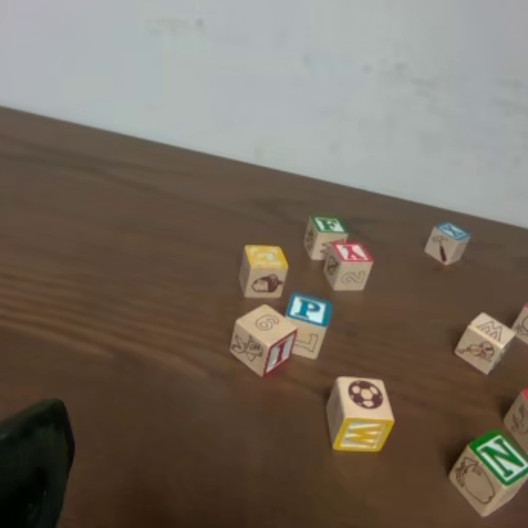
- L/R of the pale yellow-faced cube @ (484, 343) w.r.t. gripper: right
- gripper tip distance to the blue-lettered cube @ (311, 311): 25 cm
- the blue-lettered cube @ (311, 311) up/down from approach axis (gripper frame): down: 12 cm
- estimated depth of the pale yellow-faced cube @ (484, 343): 37 cm
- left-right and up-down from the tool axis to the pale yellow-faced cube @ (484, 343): right: 13 cm; down: 15 cm
